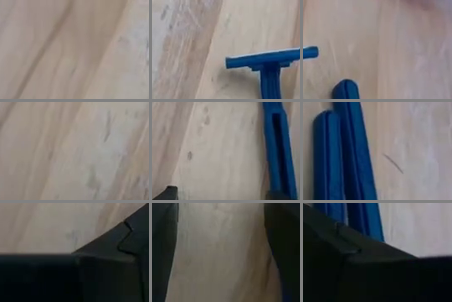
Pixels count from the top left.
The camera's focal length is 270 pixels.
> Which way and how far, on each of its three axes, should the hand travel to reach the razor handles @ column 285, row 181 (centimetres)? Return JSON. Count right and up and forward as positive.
{"right_cm": 3, "up_cm": 1, "forward_cm": 0}
